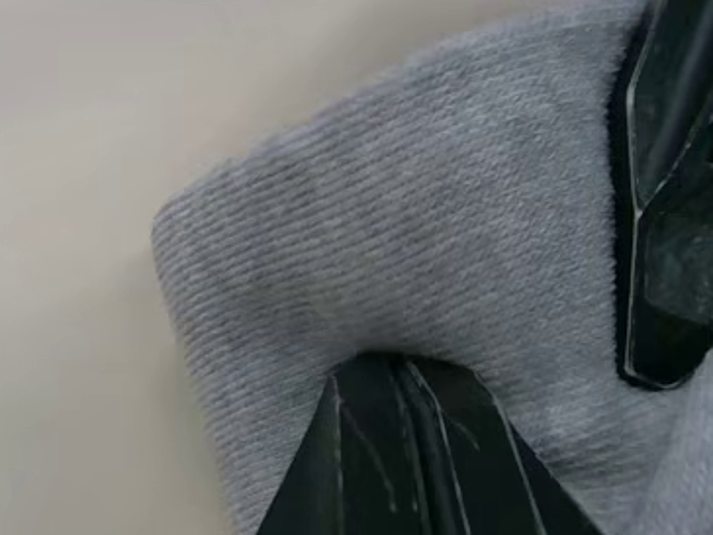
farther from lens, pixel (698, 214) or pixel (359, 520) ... Pixel (698, 214).
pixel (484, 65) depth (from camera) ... 8.4 cm.
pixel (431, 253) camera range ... 8.3 cm.
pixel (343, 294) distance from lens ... 8.4 cm.
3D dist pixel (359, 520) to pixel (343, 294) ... 2.9 cm.
